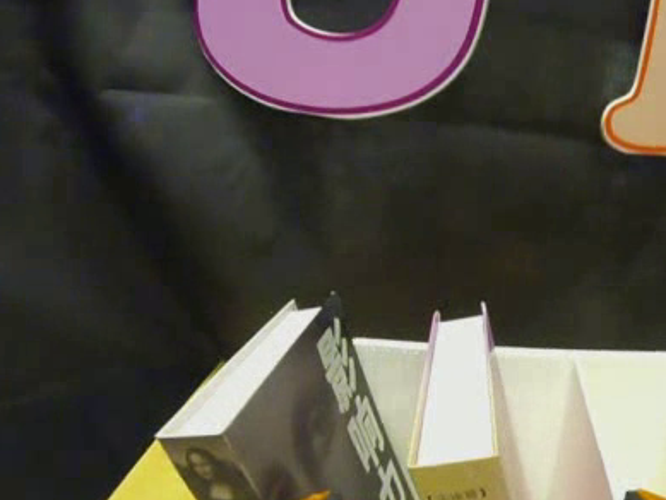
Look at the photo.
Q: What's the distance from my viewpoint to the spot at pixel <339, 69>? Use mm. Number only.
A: 410
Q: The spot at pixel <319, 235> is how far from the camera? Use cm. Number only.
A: 50.2
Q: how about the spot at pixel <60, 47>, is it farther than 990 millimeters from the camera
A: no
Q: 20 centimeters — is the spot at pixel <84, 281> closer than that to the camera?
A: no
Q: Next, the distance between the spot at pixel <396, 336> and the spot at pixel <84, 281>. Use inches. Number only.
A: 13.2
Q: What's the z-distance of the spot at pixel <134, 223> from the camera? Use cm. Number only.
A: 52.8
